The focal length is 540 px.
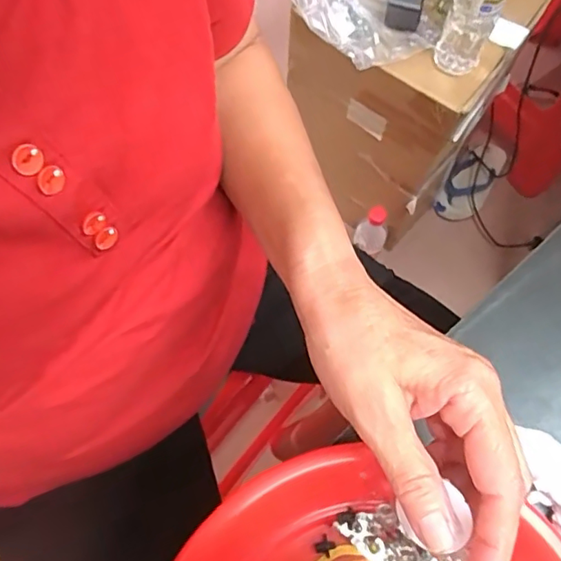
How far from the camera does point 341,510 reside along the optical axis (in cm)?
29.2

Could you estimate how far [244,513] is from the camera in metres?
0.282

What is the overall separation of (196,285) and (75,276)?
9.4 centimetres

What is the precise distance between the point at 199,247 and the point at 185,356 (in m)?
0.080

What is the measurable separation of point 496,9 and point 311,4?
0.837ft

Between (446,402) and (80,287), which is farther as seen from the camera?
(80,287)

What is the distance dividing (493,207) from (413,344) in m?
1.045

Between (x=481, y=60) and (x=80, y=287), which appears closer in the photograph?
(x=80, y=287)

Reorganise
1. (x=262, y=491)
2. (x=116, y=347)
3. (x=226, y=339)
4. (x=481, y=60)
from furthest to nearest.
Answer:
1. (x=481, y=60)
2. (x=226, y=339)
3. (x=116, y=347)
4. (x=262, y=491)

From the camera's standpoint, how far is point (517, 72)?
106.2 cm

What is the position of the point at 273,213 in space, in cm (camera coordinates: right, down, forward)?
(-0.3, -3.6, 29.5)

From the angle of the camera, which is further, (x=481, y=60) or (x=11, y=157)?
(x=481, y=60)

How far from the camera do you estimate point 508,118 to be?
3.640 feet

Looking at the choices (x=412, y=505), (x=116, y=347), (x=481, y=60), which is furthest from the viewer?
(x=481, y=60)

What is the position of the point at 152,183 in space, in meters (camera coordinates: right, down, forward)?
(-0.067, -0.051, 0.291)

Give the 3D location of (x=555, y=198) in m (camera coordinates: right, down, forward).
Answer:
(0.571, -0.171, 1.097)

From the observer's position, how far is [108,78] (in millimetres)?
241

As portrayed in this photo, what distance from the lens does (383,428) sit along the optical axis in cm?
21.8

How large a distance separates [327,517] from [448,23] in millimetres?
680

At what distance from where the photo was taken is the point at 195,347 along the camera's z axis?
38.9 cm

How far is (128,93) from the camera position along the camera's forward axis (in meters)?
0.252

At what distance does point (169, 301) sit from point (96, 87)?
14.5 cm

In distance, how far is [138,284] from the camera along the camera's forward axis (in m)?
0.323
